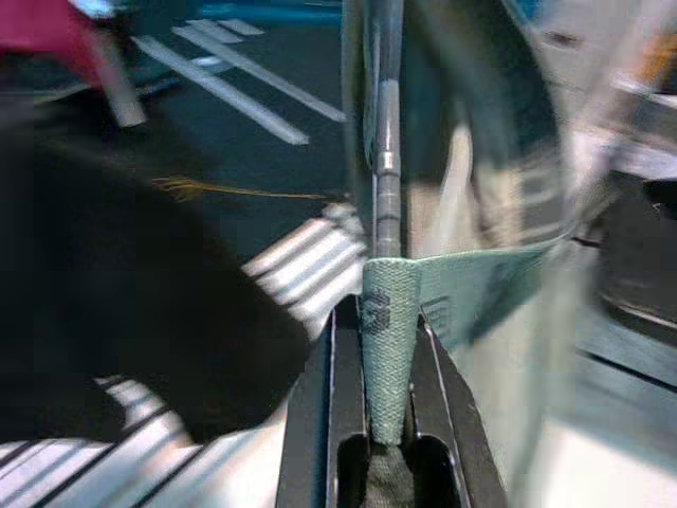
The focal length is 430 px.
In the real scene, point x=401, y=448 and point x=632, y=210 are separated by 957 mm, point to point.
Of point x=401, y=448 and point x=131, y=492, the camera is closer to point x=401, y=448.
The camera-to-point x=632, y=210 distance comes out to 841 mm.
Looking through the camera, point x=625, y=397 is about 873 mm away.
